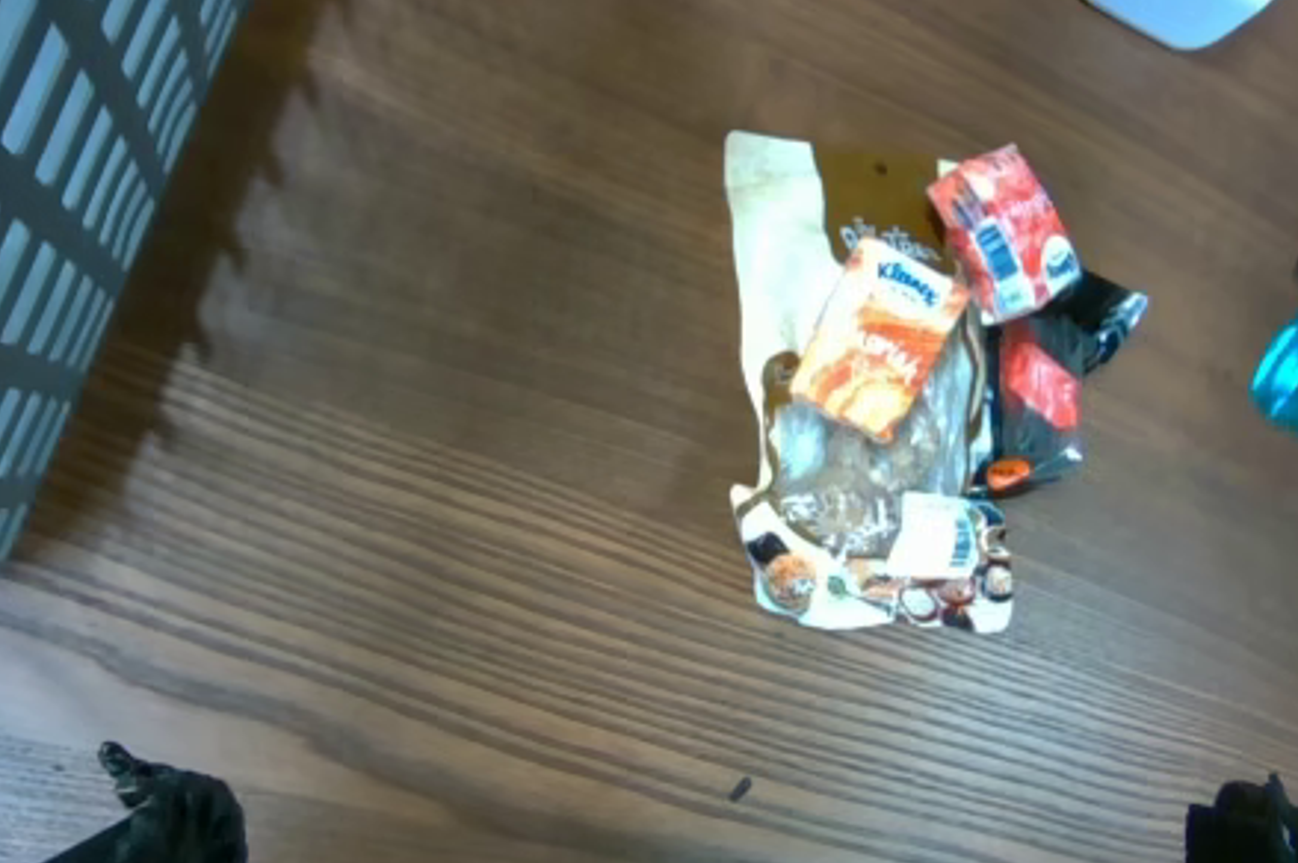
Prompt: need width of the packet seen at (x=1006, y=240)
I need it in m.
Response: roughly 0.049 m

Prompt: What is the longest dimension of the packet seen at (x=1006, y=240)? I need it in m.
Response: roughly 0.072 m

Prompt: Estimate how far from the lens the packet seen at (x=1006, y=240) is. I need it in m.
Response: roughly 0.431 m

